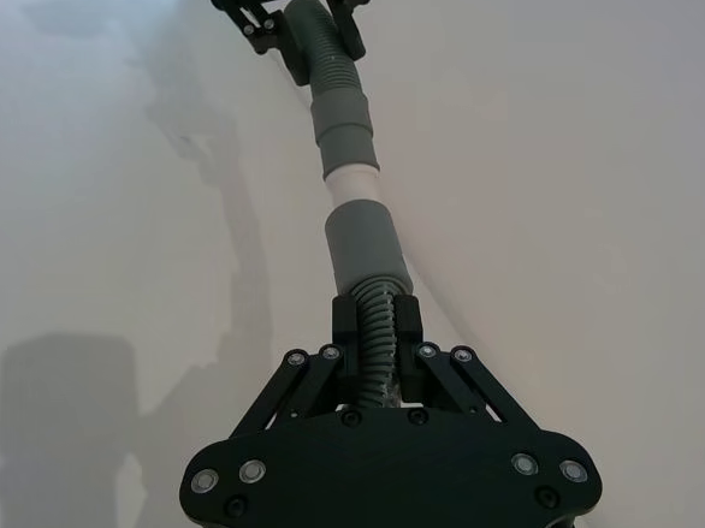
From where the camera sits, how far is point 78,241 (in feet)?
0.842

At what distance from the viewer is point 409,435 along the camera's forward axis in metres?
0.106

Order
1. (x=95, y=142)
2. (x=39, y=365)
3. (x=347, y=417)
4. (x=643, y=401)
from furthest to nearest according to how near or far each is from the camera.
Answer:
(x=643, y=401)
(x=95, y=142)
(x=39, y=365)
(x=347, y=417)

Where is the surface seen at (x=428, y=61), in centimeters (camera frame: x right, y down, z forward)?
(8.9, -23.6, 54.4)

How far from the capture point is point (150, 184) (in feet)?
1.012

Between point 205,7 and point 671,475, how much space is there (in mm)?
638

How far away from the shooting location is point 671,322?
1.357 ft

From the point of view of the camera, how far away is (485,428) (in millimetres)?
109

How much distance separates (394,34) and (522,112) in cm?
19.2

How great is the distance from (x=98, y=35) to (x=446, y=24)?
0.358 metres

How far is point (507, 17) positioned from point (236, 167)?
333mm

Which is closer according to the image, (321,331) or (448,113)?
(321,331)

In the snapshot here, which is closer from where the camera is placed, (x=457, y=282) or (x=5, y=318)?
(x=5, y=318)

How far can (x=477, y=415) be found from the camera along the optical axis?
0.369 ft

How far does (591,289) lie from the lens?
0.452 metres

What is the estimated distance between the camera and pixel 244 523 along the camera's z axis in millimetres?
89

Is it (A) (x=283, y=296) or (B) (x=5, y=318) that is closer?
(B) (x=5, y=318)

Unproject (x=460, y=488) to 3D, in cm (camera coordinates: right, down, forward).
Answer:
(2.1, 4.5, 9.4)

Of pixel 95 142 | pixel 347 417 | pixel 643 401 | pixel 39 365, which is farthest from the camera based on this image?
pixel 643 401

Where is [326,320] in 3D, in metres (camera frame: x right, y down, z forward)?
(-0.018, 0.040, 0.334)

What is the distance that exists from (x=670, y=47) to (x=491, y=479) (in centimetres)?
50.2

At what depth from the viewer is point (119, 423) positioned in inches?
8.52

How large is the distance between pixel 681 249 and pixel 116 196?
0.451 meters
